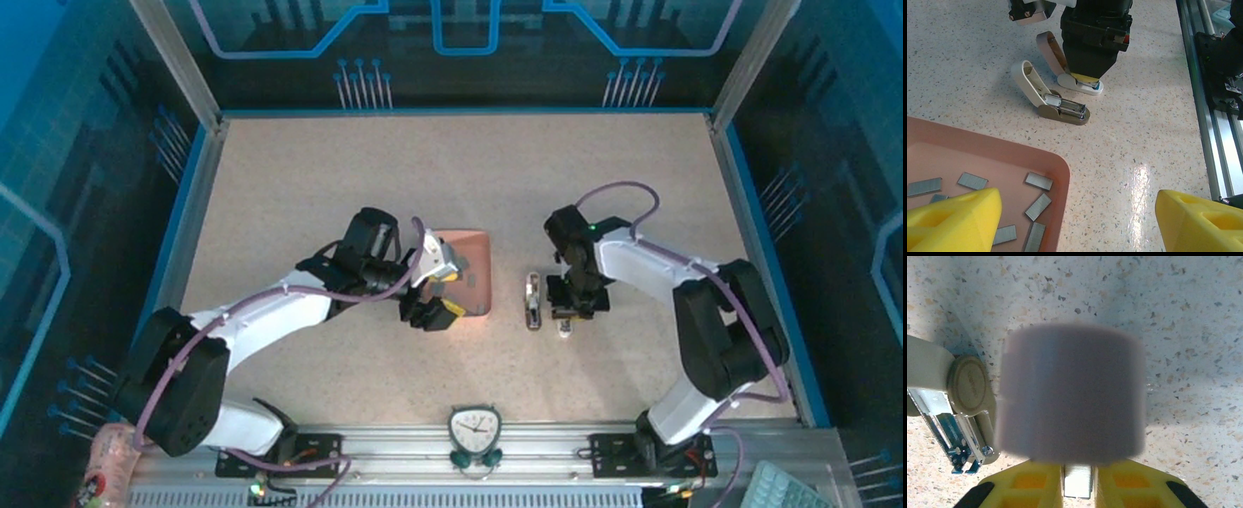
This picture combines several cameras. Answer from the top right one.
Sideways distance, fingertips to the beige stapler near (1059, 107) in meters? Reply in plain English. The left/right displacement of the beige stapler near (1059, 107) relative to the tool tip is 0.023 metres to the left.
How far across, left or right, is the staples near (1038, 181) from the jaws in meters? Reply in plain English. The left/right displacement of the staples near (1038, 181) relative to the tool tip is 0.041 metres to the left.
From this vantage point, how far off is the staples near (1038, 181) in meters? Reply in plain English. By my estimate, the staples near (1038, 181) are 0.213 metres from the camera.
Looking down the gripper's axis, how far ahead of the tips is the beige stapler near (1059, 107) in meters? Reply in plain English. In the pointing direction, the distance still to close between the jaws and the beige stapler near (1059, 107) is 0.166 metres.
